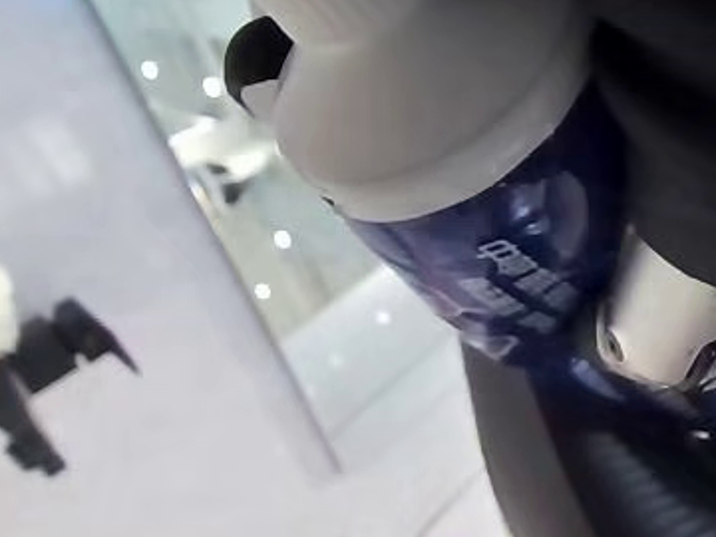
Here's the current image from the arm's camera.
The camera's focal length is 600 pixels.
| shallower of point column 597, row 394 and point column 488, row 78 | point column 488, row 78 |
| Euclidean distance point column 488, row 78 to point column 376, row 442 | 918 mm |
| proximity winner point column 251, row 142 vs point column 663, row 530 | point column 663, row 530 |
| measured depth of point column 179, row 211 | 656 mm |
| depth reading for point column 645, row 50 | 63 mm |
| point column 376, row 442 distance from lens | 943 mm |
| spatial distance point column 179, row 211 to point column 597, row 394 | 577 mm |
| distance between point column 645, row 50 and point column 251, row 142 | 639 mm |
